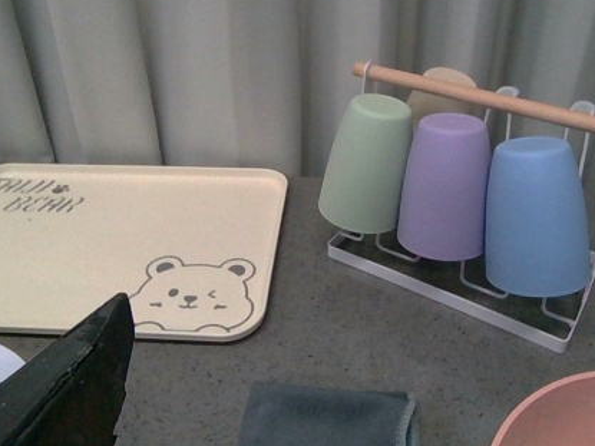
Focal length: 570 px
Operator: Would a gripper starting at the right edge of the image have more or less risk of hitting the cup rack at (545, 323) than one at the left edge?
Robot: More.
Operator: For someone being photographed and looking back at this camera, is the cup rack at (545, 323) on their left or right?
Robot: Left.
